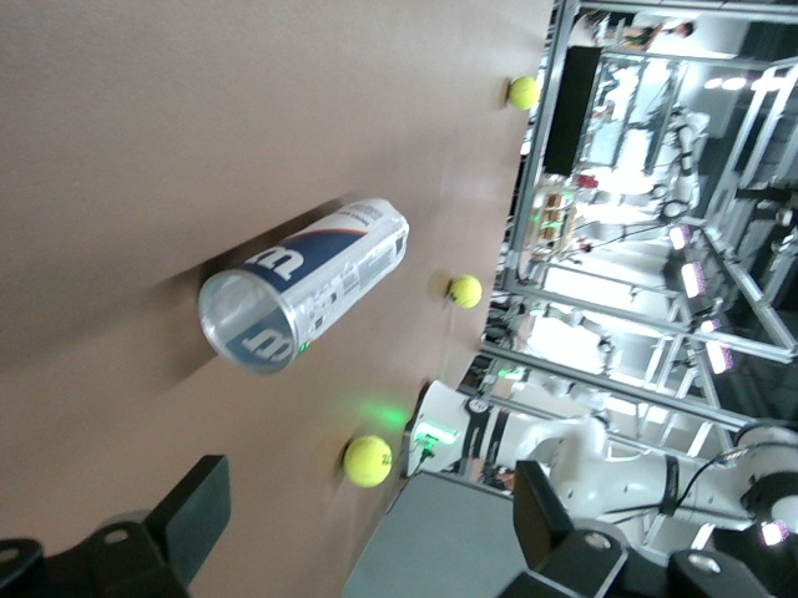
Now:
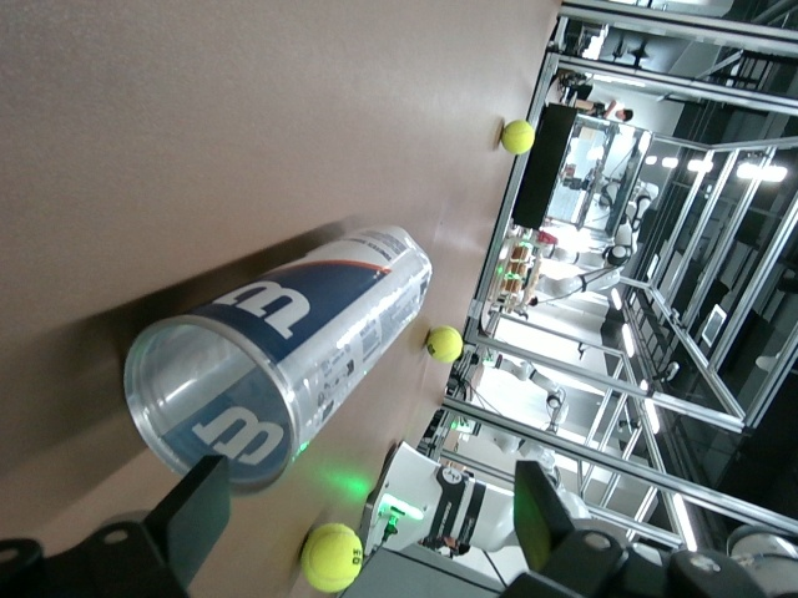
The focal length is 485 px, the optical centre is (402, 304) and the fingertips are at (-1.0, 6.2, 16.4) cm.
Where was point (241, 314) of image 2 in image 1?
[260, 267]
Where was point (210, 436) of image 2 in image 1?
[253, 346]
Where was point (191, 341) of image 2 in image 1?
[237, 286]
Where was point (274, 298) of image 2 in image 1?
[281, 256]
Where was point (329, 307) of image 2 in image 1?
[317, 259]
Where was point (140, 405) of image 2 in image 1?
[209, 325]
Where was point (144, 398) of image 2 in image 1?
[211, 320]
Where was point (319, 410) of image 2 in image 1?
[312, 323]
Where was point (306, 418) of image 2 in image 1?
[304, 329]
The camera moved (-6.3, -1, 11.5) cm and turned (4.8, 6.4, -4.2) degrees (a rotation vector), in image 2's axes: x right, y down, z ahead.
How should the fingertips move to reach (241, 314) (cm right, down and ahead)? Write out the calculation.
Match in image 1: (260, 267)
Lens distortion: small
Without the rotation = (260, 267) rotated by (-4.8, -6.4, 4.2) degrees = (201, 294)
Disparity in x = 201 - 241 = -40 px
Pixels from centre = 201 - 402 = -201 px
Depth = (focal length * move right - pixels from centre * move ahead) / disparity = (485 * (-6.3) - (-201) * 11.5) / (-40) = (-3055.5 - (-2311.5)) / (-40) = -744 / (-40) = 18.6 cm
Right of the camera = (x - centre x) * depth / focal length = (241 - 402) * 18.6 / 485 = -6.2 cm
Down from the camera = (y - centre y) * depth / focal length = (314 - 304) * 18.6 / 485 = 0.4 cm
From the fingertips = (right, down, depth) - fingertips = (-6.2, 0.4, 18.6) - (-1.0, 6.2, 16.4) = (-5.2, -5.8, 2.2) cm
Would closing now pinch that exact spot? no
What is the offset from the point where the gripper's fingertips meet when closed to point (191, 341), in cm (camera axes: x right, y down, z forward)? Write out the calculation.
Match in image 1: (237, 286)
Lens distortion: small
Without the rotation = (237, 286) rotated by (-4.8, -6.4, 4.2) degrees = (174, 312)
Disparity in y = 312 - 341 = -29 px
Pixels from centre = 312 - 304 = 8 px
Depth = (focal length * move down - pixels from centre * move ahead) / disparity = (485 * (-1) - 8 * 11.5) / (-29) = (-485 - 92) / (-29) = -577 / (-29) = 19.9 cm
Right of the camera = (x - centre x) * depth / focal length = (191 - 402) * 19.9 / 485 = -8.7 cm
Down from the camera = (y - centre y) * depth / focal length = (341 - 304) * 19.9 / 485 = 1.5 cm
From the fingertips = (right, down, depth) - fingertips = (-8.7, 1.5, 19.9) - (-1.0, 6.2, 16.4) = (-7.7, -4.7, 3.5) cm
Would closing now pinch that exact spot? no
